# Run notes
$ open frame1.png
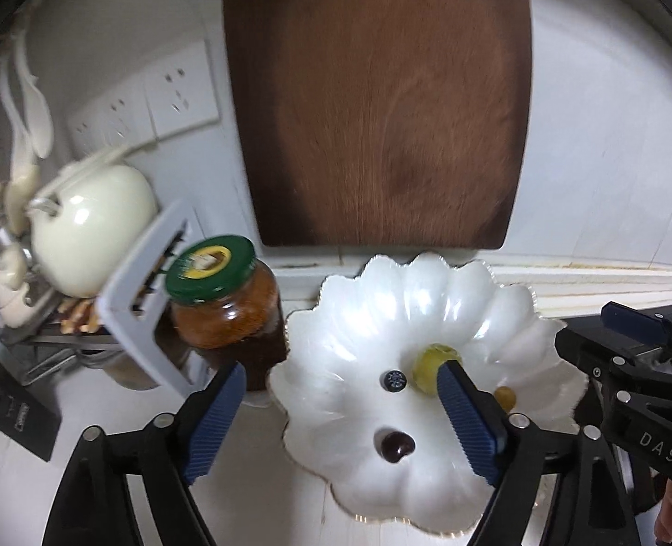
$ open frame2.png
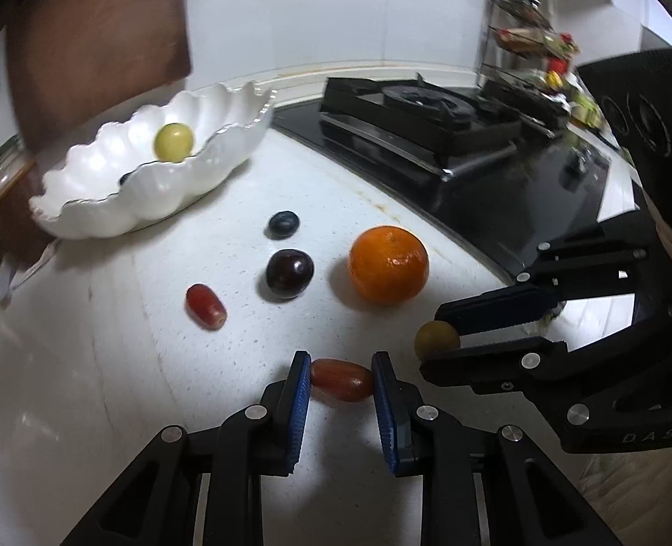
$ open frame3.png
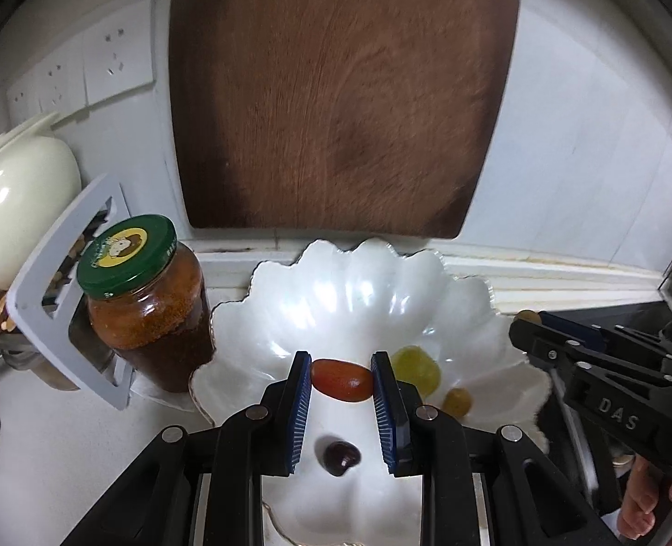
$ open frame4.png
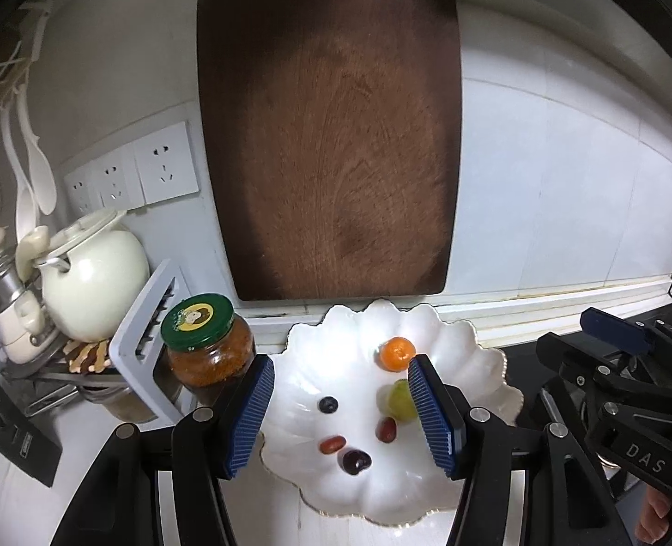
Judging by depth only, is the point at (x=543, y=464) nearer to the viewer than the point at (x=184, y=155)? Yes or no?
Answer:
Yes.
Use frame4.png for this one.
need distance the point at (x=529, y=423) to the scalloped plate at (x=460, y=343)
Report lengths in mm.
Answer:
~146 millimeters
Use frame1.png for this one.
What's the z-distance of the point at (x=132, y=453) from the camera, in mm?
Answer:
It's about 54 millimeters away.
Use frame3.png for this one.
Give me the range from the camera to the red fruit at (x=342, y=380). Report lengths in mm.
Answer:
It's about 113 millimeters away.
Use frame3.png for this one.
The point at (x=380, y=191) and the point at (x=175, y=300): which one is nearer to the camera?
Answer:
The point at (x=175, y=300) sits closer.
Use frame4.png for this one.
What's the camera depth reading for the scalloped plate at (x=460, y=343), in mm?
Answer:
Roughly 331 millimeters from the viewpoint.
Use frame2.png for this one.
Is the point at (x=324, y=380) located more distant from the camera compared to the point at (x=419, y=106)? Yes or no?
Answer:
No.
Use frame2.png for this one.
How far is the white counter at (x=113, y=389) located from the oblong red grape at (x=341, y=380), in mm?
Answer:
Around 137 millimeters, point to point.
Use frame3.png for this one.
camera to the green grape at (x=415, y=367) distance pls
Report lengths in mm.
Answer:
I'd estimate 210 millimeters.
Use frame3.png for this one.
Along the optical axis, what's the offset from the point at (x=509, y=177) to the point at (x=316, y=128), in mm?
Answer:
About -60 millimeters.
